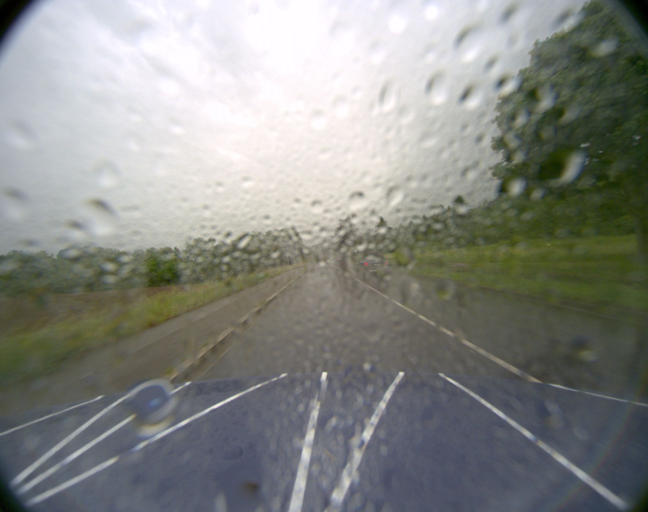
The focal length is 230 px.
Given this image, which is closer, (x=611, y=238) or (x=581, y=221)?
(x=611, y=238)

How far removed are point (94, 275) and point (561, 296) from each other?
97193mm

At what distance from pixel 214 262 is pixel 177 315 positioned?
52.9m

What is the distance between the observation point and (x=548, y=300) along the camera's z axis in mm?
6583

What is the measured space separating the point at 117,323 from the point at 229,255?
173 feet

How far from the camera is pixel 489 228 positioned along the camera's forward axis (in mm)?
67731

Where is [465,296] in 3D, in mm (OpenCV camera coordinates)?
(6273, 1672, 10146)

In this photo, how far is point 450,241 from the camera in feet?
250

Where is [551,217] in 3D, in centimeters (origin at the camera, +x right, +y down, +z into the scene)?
(5446, -981, 5472)

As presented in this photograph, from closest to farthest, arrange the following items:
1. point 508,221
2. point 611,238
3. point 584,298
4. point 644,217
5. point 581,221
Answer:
1. point 584,298
2. point 644,217
3. point 611,238
4. point 581,221
5. point 508,221

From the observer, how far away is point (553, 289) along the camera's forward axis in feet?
22.0

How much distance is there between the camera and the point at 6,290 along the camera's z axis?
69.2 meters

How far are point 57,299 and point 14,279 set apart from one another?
42.1 meters

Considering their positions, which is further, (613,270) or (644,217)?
(613,270)

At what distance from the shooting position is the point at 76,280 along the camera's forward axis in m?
66.3

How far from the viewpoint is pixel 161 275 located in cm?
6535

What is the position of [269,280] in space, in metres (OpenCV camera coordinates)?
(-3.89, 1.51, 15.96)

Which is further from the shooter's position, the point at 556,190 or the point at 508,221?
the point at 508,221

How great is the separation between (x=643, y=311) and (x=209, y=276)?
7185 cm

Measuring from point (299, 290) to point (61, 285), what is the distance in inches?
3852

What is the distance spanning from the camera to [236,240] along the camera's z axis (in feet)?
192

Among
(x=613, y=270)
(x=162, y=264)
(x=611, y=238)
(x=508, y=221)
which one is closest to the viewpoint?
(x=613, y=270)

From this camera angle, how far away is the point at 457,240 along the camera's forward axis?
7113cm
